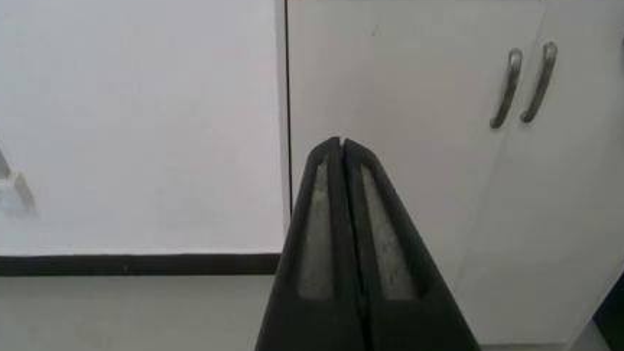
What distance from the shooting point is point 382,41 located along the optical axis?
0.44 meters

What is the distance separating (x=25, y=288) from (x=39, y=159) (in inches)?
14.25

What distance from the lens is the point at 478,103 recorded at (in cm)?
48.9

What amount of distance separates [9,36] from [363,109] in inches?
22.68

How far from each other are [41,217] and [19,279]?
21.6cm

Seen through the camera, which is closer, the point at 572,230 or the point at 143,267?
the point at 572,230

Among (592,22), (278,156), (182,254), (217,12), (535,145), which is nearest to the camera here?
(592,22)

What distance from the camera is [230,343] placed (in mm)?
955

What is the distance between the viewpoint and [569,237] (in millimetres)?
642

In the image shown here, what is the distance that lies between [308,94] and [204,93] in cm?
36.0

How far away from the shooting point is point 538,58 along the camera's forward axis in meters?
0.46

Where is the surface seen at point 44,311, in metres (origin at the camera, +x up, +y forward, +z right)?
(-0.290, 1.001, -0.572)

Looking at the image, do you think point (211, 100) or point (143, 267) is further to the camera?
point (143, 267)

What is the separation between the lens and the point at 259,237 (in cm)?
100.7

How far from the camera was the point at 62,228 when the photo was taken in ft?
3.19

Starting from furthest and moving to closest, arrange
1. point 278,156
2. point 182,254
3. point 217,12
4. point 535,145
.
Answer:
point 182,254 > point 278,156 > point 217,12 > point 535,145

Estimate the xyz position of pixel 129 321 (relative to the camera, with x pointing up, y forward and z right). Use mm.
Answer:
(-306, 988, -383)

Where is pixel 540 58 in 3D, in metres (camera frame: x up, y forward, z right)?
(0.114, 0.463, 0.222)

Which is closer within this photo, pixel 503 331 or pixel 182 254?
pixel 503 331

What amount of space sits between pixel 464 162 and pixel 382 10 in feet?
0.69

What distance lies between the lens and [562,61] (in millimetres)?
467

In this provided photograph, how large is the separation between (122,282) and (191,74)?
0.55 metres

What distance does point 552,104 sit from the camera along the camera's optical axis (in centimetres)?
50.0
